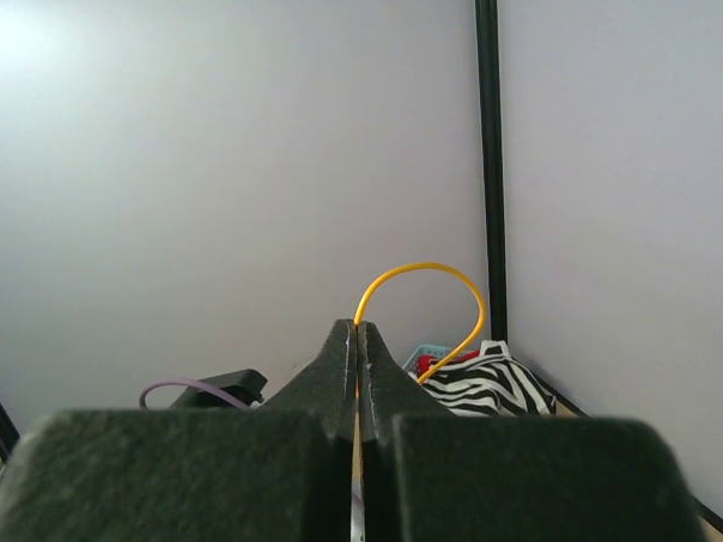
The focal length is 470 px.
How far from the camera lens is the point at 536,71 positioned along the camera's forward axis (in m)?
0.837

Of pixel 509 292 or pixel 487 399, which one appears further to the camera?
pixel 509 292

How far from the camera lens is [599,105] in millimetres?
725

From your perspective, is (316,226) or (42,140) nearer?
(42,140)

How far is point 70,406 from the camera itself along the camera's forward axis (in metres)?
0.901

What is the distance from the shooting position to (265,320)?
38.49 inches

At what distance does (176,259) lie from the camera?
882 millimetres

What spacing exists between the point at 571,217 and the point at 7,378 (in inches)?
41.87

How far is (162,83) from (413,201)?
0.524 meters

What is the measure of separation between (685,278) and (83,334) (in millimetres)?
1007

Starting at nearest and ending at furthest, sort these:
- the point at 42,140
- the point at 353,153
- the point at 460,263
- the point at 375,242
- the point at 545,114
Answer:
1. the point at 42,140
2. the point at 545,114
3. the point at 353,153
4. the point at 375,242
5. the point at 460,263

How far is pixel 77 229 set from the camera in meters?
0.813

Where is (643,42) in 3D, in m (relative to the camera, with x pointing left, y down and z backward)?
(-0.384, -0.311, -0.628)

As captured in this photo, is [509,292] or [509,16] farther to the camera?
[509,292]

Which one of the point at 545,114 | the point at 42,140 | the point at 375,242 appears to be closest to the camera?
the point at 42,140

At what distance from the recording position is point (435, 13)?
0.908 metres

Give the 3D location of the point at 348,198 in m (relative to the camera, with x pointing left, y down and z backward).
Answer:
(0.025, -0.148, -0.960)

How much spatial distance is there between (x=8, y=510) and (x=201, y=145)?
883 mm

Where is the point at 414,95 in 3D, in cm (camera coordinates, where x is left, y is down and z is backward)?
(-10.7, -35.3, -94.2)

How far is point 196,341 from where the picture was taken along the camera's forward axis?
3.097ft

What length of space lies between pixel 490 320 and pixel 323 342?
436 mm

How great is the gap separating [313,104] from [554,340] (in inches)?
27.37

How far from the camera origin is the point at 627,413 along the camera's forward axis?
0.845 meters
